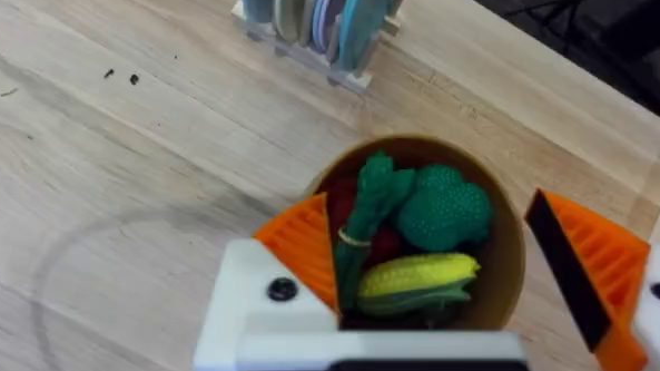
does the spot at <459, 321> sit further than 200 millimetres away from the lens
Return JSON.
=> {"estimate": true}
does the spot at <147, 17> sit further than 800 millimetres away from the lens
Return JSON.
=> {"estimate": false}
does the short round yellow-rimmed bucket located at <506, 277> sit further than 530 millimetres away from the lens
Return JSON.
=> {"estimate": false}
